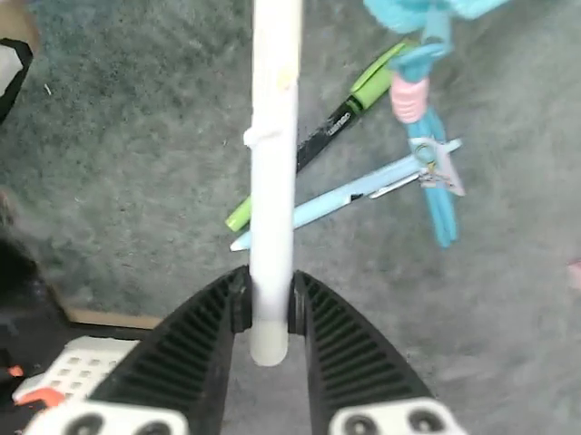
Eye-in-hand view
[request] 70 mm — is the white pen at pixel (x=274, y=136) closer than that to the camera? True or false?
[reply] False.
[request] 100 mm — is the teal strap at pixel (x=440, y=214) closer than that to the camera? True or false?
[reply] False.
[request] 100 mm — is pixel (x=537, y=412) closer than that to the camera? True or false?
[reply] False.
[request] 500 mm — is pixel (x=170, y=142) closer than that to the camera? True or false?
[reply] True.
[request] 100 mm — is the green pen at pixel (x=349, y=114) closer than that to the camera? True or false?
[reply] False.
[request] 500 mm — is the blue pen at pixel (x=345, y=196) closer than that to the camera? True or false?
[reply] True.
